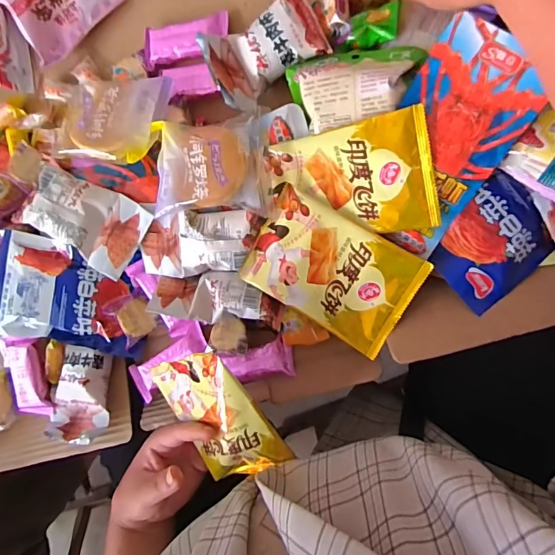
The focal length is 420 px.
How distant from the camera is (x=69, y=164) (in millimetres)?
460

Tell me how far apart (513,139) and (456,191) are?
0.190 feet

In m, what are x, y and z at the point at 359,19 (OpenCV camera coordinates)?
(0.077, -0.243, 0.394)

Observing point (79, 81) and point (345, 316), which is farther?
point (79, 81)

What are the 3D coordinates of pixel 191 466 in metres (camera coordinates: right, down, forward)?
(-0.090, 0.199, 0.440)

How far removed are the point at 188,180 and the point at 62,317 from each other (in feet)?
0.720

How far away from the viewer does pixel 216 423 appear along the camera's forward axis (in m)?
0.384

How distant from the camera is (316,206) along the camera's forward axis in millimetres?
393

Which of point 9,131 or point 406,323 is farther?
point 9,131

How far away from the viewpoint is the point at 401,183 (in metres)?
0.367

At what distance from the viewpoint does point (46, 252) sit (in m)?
0.460

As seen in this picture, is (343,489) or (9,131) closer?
(343,489)

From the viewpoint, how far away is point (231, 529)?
32.6cm

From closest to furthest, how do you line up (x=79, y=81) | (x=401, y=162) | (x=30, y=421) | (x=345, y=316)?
(x=401, y=162) < (x=345, y=316) < (x=79, y=81) < (x=30, y=421)

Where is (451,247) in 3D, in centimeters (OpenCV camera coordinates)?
(16.0, -2.8, 38.6)

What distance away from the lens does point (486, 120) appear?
13.65 inches

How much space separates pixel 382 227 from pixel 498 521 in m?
0.242

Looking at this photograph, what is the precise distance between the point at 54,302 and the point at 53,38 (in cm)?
28.3

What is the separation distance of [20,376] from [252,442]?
28.8cm

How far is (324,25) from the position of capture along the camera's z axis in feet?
1.300

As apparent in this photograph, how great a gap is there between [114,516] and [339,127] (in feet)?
1.442

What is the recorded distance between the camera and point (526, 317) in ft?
1.185

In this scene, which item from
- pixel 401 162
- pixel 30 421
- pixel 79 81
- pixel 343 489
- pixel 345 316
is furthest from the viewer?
pixel 30 421
